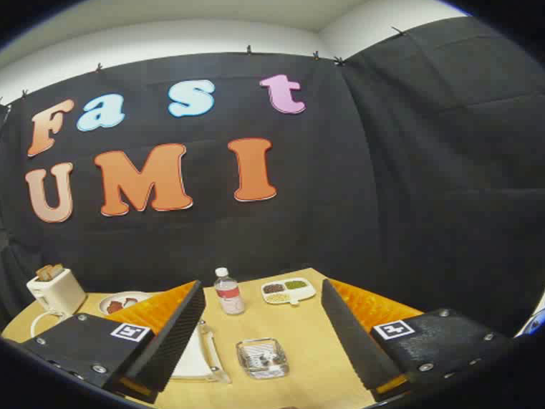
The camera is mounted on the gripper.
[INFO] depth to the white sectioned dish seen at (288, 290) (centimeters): 72
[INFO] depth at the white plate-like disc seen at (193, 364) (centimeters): 34
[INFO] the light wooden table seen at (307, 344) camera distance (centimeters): 43
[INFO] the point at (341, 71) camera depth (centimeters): 92
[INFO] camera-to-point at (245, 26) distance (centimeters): 86
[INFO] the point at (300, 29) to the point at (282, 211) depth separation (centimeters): 15
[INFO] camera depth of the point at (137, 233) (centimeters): 66
